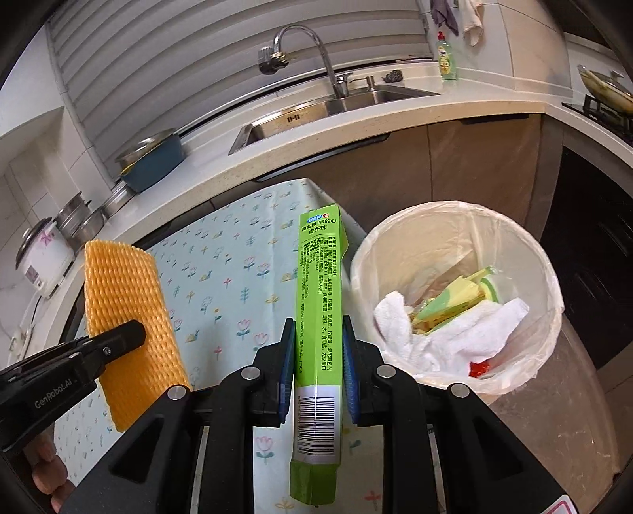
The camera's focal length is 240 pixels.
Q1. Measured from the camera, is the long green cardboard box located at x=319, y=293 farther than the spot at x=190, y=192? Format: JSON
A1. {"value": false}

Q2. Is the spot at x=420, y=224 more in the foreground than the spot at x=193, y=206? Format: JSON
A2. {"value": true}

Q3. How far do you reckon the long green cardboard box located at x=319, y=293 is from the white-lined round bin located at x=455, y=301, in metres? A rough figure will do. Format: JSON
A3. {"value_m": 0.24}

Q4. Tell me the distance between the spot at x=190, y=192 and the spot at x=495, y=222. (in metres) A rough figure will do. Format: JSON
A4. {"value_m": 0.54}

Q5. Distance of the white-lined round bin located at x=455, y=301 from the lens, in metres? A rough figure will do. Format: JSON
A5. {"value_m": 0.28}

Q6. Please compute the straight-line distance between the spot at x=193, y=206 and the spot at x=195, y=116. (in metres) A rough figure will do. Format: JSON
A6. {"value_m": 0.66}

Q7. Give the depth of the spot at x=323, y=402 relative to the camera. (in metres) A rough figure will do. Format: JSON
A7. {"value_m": 0.09}

